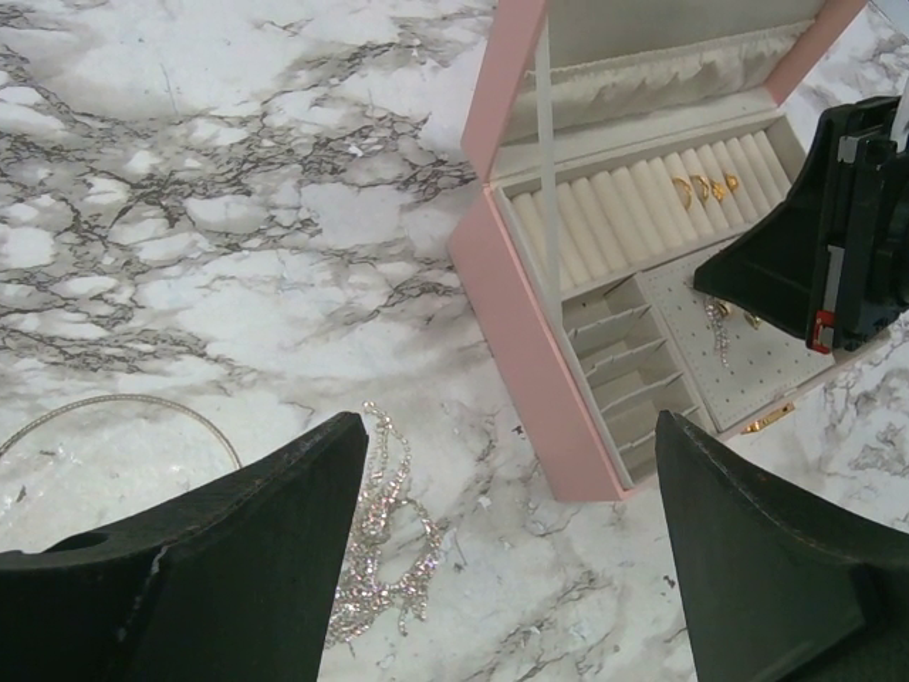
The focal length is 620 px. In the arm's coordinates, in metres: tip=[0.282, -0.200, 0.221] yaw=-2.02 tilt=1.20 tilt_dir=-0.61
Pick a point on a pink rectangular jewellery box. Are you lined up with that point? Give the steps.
Pink rectangular jewellery box: at (659, 148)
Going straight down, the gripper lands at: (376, 488)
Offset right in the picture ≈ 0.135 m
Offset up in the picture ≈ 0.192 m
Picture right, in the arm's axes = (cos(yaw), sin(yaw)) = (cos(-2.02), sin(-2.02)) = (-0.434, -0.901)
Picture up, in the arm's axes = (-sin(yaw), cos(yaw)) = (0.901, -0.434)
Move = offset right × picture right + offset up × picture up = 0.135 × (-0.434, -0.901) + 0.192 × (0.901, -0.434) = (0.114, -0.205) m
New position = tip + move = (0.282, -0.200) + (0.114, -0.205) = (0.396, -0.405) m
Length of the move = √(0.114² + (-0.205)²) = 0.235 m
Lined up (within 0.02 m)? 0.235 ≥ 0.02, so no
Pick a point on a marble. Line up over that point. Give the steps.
Marble: at (203, 185)
Going straight down, the gripper lands at: (376, 488)
Offset right in the picture ≈ -0.105 m
Offset up in the picture ≈ 0.158 m
Picture right, in the arm's axes = (cos(yaw), sin(yaw)) = (cos(-2.02), sin(-2.02)) = (-0.434, -0.901)
Picture up, in the arm's axes = (-sin(yaw), cos(yaw)) = (0.901, -0.434)
Move = offset right × picture right + offset up × picture up = -0.105 × (-0.434, -0.901) + 0.158 × (0.901, -0.434) = (0.188, 0.026) m
New position = tip + move = (0.282, -0.200) + (0.188, 0.026) = (0.470, -0.174) m
Length of the move = √(0.188² + 0.026²) = 0.190 m
Lined up before moving (within 0.02 m)? 0.190 ≥ 0.02, so no
